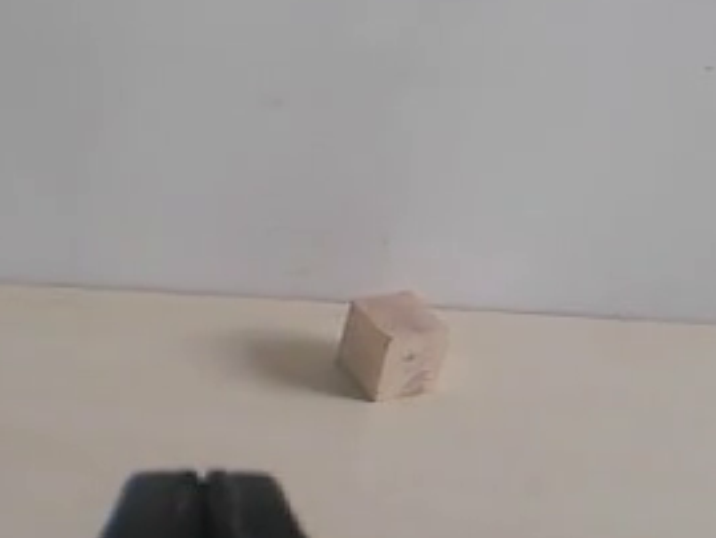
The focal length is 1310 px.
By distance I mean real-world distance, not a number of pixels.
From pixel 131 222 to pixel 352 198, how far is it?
12.5cm

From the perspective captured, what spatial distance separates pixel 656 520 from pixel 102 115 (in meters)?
0.34

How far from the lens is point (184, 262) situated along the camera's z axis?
740mm

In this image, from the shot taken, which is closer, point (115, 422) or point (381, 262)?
point (115, 422)

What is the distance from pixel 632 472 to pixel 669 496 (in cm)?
2.1

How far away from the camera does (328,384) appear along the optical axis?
2.295 ft

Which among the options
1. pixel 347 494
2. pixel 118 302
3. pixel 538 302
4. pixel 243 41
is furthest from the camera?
pixel 538 302

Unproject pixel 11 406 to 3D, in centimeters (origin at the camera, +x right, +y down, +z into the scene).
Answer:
(-16.9, 6.7, 62.9)

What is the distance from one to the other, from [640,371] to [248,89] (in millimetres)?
279

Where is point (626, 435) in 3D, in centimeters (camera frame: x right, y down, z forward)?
(13.9, 8.7, 71.7)

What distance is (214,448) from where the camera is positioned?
0.63 meters

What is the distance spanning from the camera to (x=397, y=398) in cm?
70.2

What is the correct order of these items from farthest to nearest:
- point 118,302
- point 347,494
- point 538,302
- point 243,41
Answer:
point 538,302
point 118,302
point 243,41
point 347,494

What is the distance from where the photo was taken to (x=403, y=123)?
72.0 cm

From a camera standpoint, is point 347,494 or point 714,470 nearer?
point 347,494

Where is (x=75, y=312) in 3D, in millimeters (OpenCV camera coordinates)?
(-155, 25, 710)

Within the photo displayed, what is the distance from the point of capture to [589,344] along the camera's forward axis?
78.8cm

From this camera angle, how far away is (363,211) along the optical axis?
74.7cm

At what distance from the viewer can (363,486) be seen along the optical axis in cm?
63.5

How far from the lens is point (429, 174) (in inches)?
29.18

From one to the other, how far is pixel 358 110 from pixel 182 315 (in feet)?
0.49

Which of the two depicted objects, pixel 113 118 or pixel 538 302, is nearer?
pixel 113 118

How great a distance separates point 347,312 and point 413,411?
0.09 metres
